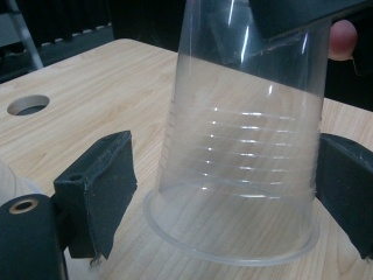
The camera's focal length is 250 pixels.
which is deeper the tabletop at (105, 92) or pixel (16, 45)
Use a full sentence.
Checking the tabletop at (105, 92) against pixel (16, 45), the farther from the camera turns out to be pixel (16, 45).
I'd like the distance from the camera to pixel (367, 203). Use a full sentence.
The distance between the lens and pixel (367, 203) is 0.071 m.
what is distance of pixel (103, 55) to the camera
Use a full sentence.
The depth of pixel (103, 55) is 0.463 m.
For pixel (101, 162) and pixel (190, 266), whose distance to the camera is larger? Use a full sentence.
When pixel (101, 162) and pixel (190, 266) are compared by camera distance, the farther is pixel (190, 266).
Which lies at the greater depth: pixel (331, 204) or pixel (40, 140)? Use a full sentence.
Seen from the camera, of pixel (331, 204) and pixel (40, 140) the further one is pixel (40, 140).
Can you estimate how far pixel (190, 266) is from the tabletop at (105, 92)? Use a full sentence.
The segment joining the tabletop at (105, 92) and pixel (190, 266) has a length of 0.269 m.
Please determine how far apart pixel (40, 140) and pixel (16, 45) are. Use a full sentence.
The actual distance between pixel (40, 140) and pixel (16, 45) is close to 1.929 m.
